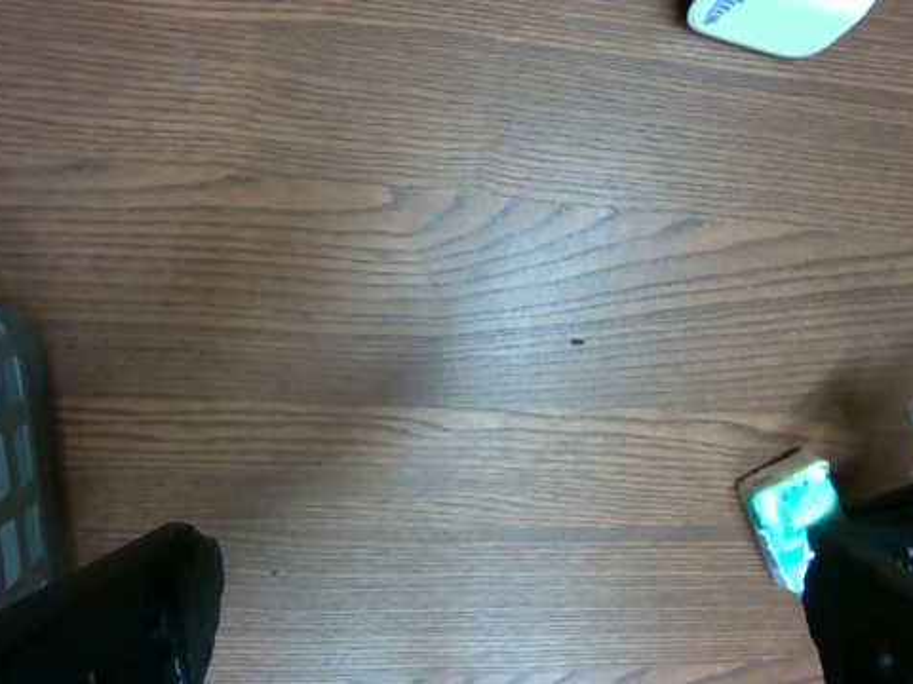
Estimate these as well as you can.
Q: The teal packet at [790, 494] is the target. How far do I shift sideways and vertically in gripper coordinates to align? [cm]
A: 17.2 cm right, then 17.5 cm down
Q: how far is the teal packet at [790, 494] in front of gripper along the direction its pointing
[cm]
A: approx. 22.5 cm
